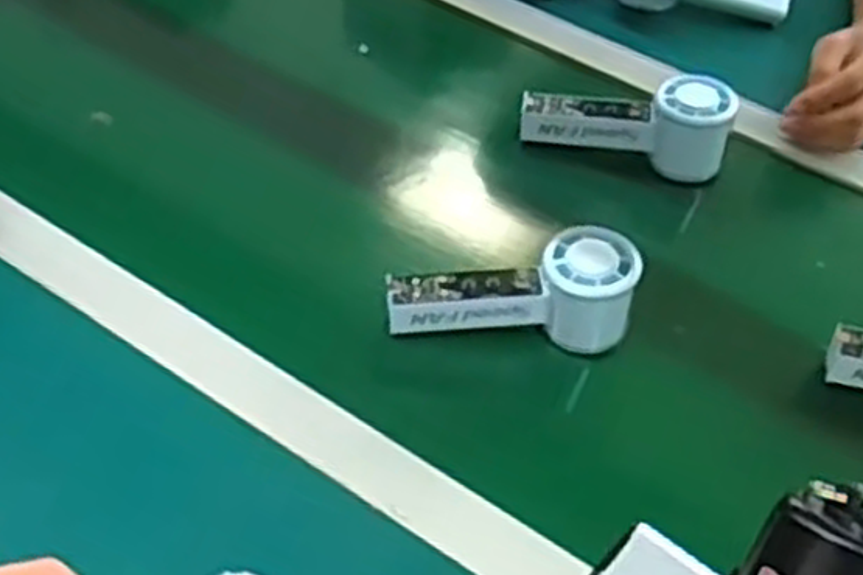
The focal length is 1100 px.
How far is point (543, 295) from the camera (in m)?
0.653
